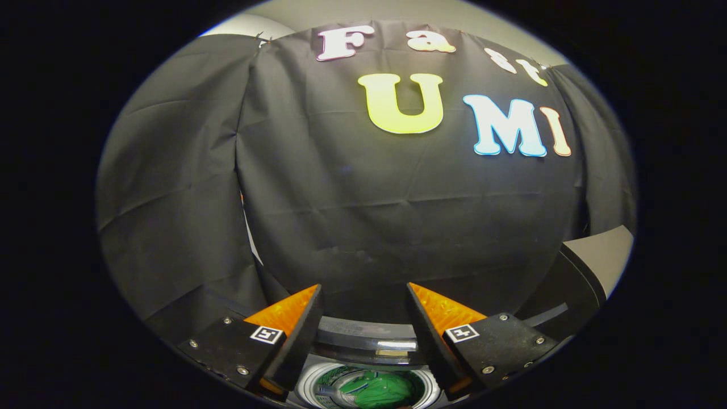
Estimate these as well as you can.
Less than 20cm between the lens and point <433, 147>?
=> no
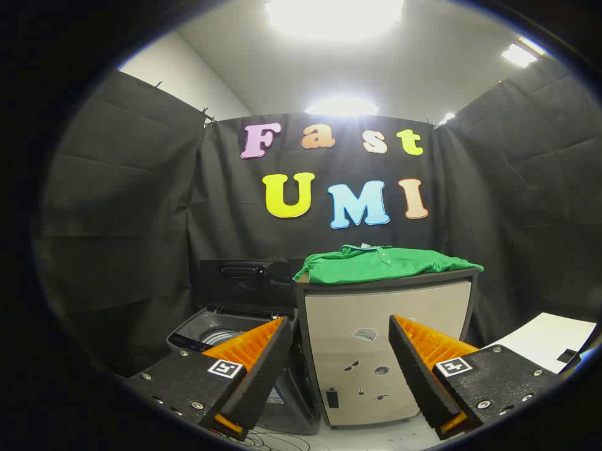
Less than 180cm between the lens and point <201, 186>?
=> yes
